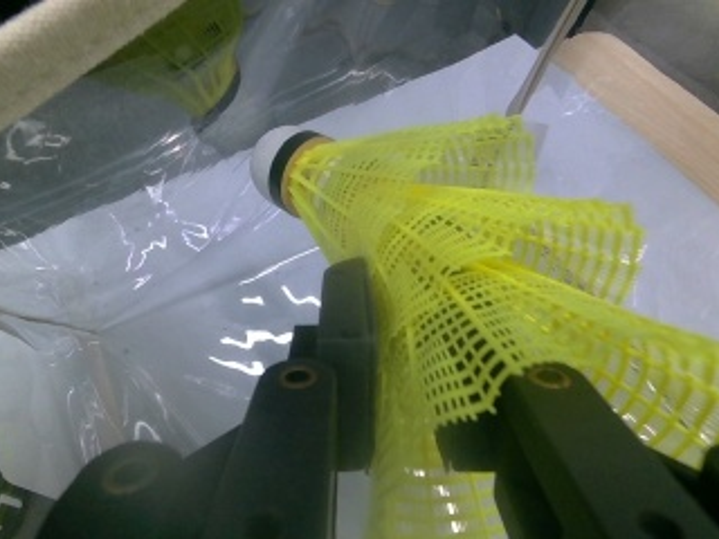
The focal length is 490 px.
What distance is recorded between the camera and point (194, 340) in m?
0.242

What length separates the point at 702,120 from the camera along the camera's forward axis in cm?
36.2

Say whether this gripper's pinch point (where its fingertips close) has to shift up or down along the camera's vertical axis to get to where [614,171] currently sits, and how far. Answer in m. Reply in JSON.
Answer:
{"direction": "up", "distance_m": 0.068}

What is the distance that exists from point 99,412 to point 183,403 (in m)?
0.037

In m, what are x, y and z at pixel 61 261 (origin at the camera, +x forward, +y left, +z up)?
(0.262, 0.162, 0.004)

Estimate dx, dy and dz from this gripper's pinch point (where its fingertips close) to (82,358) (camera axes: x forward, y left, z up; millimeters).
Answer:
(120, 141, -37)

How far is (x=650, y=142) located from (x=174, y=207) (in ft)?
1.071

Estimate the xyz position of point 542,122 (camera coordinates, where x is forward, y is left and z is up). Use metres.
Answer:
(0.328, -0.122, 0.098)

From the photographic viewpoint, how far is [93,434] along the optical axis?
217 mm

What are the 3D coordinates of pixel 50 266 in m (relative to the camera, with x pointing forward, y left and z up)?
(0.260, 0.167, 0.002)

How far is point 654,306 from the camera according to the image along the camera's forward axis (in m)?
0.265

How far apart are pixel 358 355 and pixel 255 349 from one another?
176 mm

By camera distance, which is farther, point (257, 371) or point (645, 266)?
point (645, 266)

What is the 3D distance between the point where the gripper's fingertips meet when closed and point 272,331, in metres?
0.146

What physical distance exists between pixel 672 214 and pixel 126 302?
1.039ft

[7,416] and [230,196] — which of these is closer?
[7,416]

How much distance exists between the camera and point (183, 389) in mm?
229

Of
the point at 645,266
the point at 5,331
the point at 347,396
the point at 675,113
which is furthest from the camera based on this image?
the point at 675,113

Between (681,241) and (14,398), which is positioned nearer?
(14,398)

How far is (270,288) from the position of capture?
0.259 metres

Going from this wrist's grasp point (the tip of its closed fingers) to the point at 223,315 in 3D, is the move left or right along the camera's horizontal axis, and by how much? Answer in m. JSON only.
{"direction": "left", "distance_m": 0.077}

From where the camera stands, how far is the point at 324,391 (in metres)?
0.066

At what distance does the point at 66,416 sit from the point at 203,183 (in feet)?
0.478

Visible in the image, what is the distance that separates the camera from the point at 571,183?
0.305m

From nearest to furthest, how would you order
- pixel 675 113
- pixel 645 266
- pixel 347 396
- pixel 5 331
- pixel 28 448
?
1. pixel 347 396
2. pixel 28 448
3. pixel 5 331
4. pixel 645 266
5. pixel 675 113

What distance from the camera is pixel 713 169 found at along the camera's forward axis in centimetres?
34.0

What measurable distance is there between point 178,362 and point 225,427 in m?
0.041
